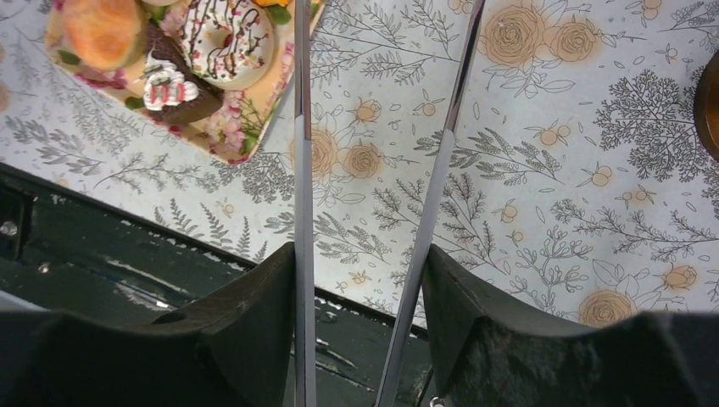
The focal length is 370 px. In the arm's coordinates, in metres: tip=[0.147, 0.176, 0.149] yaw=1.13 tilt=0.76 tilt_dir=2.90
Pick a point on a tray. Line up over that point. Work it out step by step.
Tray: pixel (225, 135)
Where the gripper would land: (397, 206)
Gap right in the picture ≈ -0.144 m
Gap up in the picture ≈ 0.058 m
Picture right, in the arm's axes = (cos(yaw), sin(yaw)) = (cos(1.13), sin(1.13)) = (0.427, 0.904)
Picture up, in the arm's axes = (-sin(yaw), cos(yaw)) = (-0.904, 0.427)
Move = gap right × picture right + gap up × picture up = -0.144 × (0.427, 0.904) + 0.058 × (-0.904, 0.427) = (-0.114, -0.105) m
Goal = tip + move = (0.147, 0.176) + (-0.114, -0.105) = (0.033, 0.071) m
Length of the move = √((-0.114)² + (-0.105)²) = 0.155 m
Lined up already (within 0.02 m)? 0.155 ≥ 0.02, so no
